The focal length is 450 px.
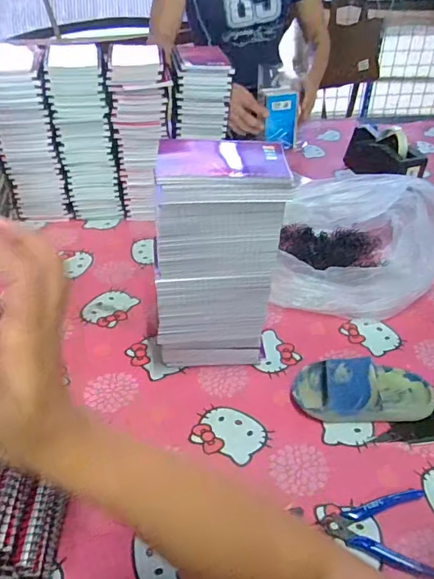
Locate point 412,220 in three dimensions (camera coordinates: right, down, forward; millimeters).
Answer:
(347, -122, 791)

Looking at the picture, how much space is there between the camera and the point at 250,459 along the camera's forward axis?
0.513m

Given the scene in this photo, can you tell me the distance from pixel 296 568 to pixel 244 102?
102.5 centimetres

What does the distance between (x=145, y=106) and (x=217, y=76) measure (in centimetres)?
13.1

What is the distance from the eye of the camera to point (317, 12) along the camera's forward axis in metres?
1.289

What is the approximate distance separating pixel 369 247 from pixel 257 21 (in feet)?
2.550

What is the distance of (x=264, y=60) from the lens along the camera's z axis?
4.260ft

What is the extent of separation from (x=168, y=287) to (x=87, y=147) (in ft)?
1.408

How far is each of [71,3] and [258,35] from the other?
0.821m

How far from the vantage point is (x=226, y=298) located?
0.534 meters

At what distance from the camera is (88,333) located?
26.33 inches

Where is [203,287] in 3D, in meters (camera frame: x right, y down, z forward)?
(-0.016, -0.001, 0.522)

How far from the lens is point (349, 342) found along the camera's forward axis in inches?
26.04

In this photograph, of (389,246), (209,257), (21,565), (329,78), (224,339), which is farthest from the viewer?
(329,78)

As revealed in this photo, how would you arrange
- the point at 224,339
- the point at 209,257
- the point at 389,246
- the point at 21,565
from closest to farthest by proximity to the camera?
the point at 21,565
the point at 209,257
the point at 224,339
the point at 389,246

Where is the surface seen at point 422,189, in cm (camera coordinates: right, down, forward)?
(35.8, -17.4, 77.7)

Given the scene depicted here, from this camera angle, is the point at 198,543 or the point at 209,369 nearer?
the point at 198,543

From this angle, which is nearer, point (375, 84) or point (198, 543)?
point (198, 543)

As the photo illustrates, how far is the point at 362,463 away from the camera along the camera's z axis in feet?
1.668

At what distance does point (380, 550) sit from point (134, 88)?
74.4 centimetres

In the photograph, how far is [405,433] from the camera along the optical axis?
0.548 metres

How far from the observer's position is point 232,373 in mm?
614

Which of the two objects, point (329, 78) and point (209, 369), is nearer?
point (209, 369)
